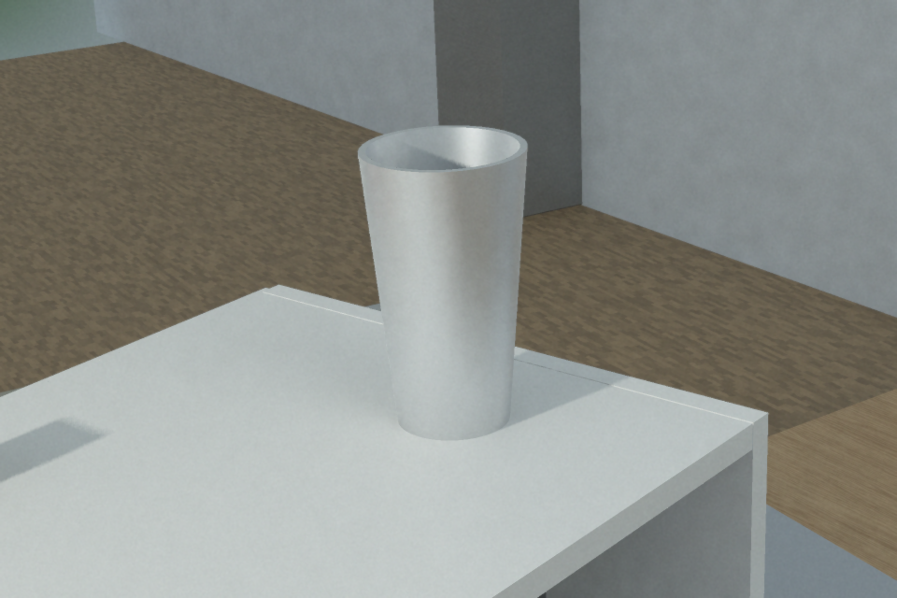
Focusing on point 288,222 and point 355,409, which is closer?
point 355,409

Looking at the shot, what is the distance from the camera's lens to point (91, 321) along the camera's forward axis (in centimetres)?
343.3

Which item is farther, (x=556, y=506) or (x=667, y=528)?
(x=667, y=528)

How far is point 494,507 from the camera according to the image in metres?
0.68

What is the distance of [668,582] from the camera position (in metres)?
0.79

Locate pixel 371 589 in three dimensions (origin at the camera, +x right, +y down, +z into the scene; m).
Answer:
(-0.026, 0.099, 0.624)

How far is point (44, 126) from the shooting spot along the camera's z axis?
4799 mm

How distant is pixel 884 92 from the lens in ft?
10.47

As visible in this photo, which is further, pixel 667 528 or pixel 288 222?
pixel 288 222

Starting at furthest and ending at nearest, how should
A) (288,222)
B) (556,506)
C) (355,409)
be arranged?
(288,222)
(355,409)
(556,506)

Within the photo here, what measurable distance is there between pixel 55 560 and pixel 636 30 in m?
3.15

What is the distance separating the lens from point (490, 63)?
3817 mm

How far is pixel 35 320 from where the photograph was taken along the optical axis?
3.45m

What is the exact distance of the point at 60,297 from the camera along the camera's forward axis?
3.56 m

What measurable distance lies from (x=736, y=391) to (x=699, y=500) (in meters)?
2.28

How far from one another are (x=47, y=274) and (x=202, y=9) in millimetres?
1743

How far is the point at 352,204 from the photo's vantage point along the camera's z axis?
4058mm

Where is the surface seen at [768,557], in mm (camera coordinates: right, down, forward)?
(170, 137, 974)

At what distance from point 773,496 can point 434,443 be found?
971mm

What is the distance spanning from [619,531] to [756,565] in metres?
0.12

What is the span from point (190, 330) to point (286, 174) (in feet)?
11.36

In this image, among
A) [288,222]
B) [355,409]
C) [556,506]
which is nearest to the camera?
[556,506]

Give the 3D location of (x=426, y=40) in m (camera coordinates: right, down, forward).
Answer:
(-0.052, -0.611, 4.337)
